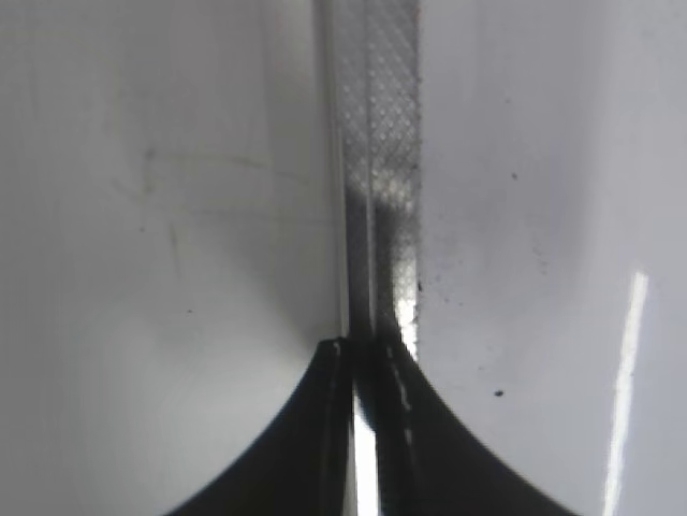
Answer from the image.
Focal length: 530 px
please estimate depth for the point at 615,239 I'd estimate 12.6 centimetres.
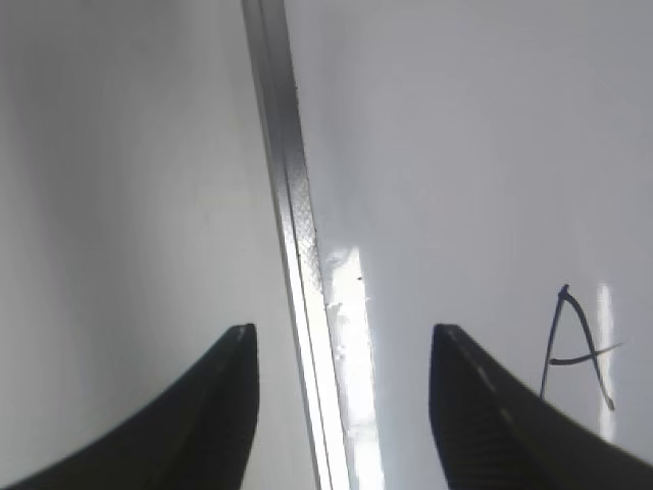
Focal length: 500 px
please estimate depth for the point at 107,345 I'd estimate 25.2 centimetres.
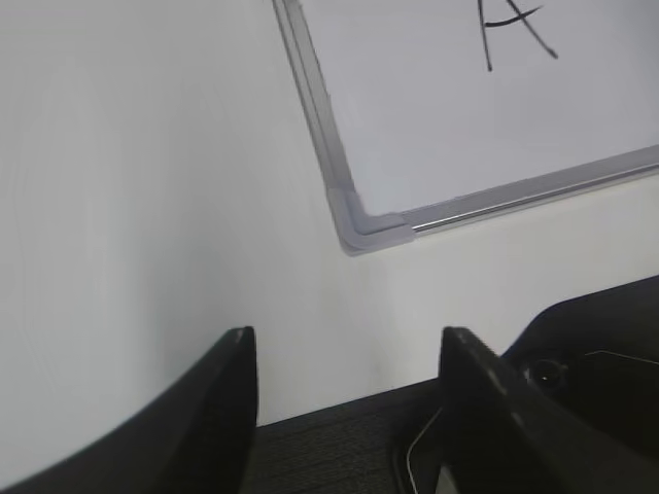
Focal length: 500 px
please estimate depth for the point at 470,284 I'd estimate 32.6 centimetres.
